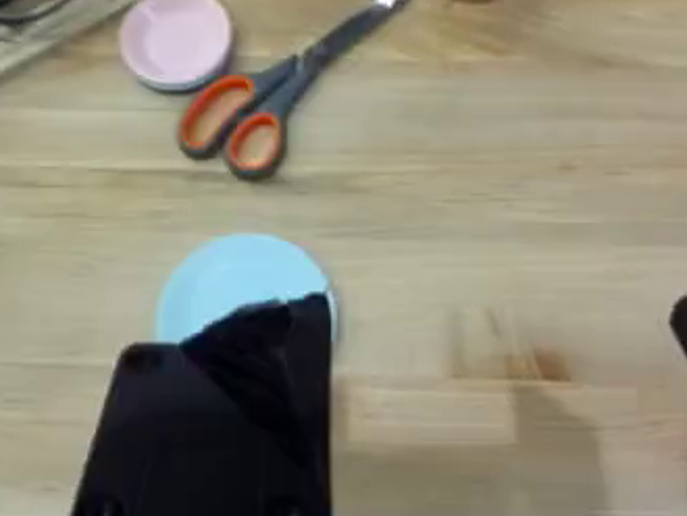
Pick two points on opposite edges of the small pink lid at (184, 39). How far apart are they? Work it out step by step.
Real size ≈ 7.8 cm
Edge pixels: (121, 39), (230, 39)
Size in pixels = 230 - 121 = 109 px
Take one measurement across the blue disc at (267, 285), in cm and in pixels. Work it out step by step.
Real size ≈ 10.9 cm
Edge pixels: (160, 291), (327, 282)
Size in pixels = √((327 - 160)² + (291 - 282)²) = 167 px
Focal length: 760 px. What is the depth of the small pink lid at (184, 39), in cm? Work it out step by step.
Distance = focal length × real size / size in pixels = 760 × 7.8 / 109 = 54.4 cm
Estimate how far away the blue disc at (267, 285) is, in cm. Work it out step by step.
Distance = focal length × real size / size in pixels = 760 × 10.9 / 167 = 49.6 cm
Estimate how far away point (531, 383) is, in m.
0.473
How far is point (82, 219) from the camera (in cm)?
51.8
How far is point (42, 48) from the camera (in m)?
0.554
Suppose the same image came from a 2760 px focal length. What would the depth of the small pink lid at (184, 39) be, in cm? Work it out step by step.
Distance = focal length × real size / size in pixels = 2760 × 7.8 / 109 = 197.5 cm
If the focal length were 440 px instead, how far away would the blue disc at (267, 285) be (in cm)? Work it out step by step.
Distance = focal length × real size / size in pixels = 440 × 10.9 / 167 = 28.7 cm
